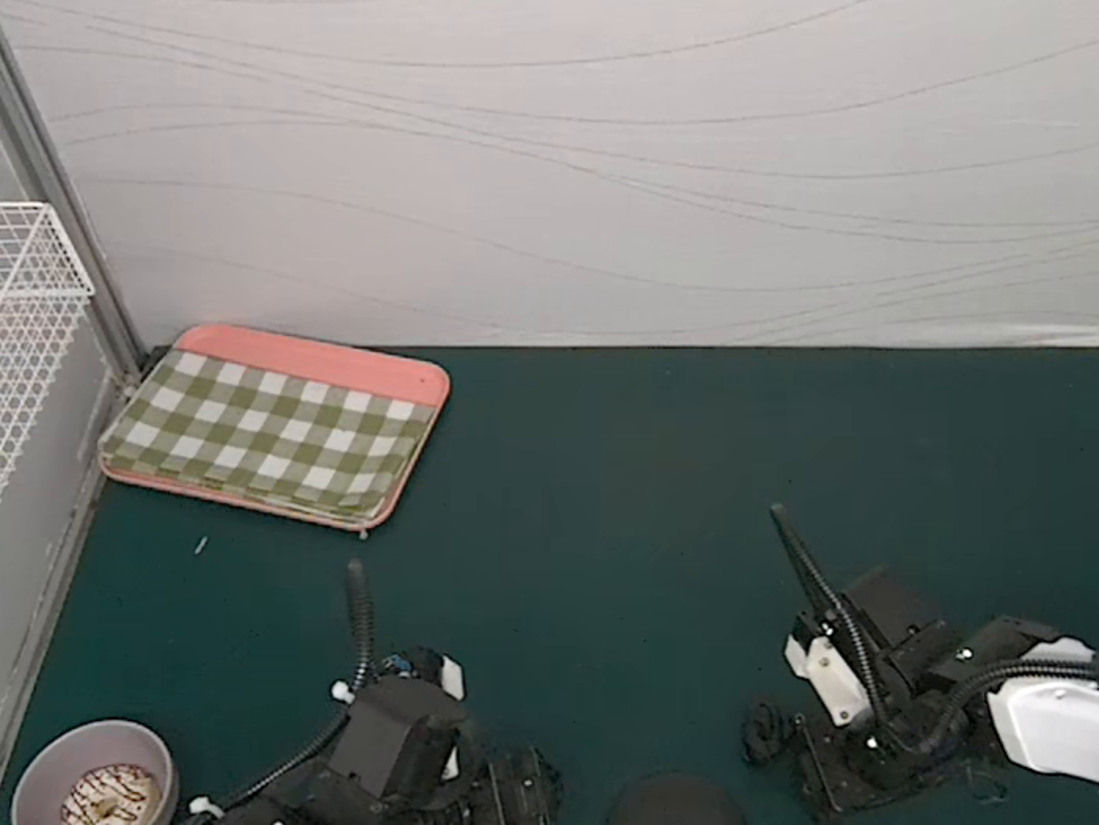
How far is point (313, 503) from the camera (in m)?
1.104
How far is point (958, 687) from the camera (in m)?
0.637
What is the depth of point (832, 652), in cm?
75.8
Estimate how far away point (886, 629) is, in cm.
73.6
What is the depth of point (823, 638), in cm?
75.7
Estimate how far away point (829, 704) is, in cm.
83.0
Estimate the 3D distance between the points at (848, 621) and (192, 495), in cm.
68.3
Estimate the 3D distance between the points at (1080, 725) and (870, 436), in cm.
60.6
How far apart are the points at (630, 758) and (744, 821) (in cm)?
10.4
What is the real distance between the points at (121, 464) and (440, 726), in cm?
62.6
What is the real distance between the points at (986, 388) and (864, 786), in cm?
55.5
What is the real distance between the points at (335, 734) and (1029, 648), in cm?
40.1
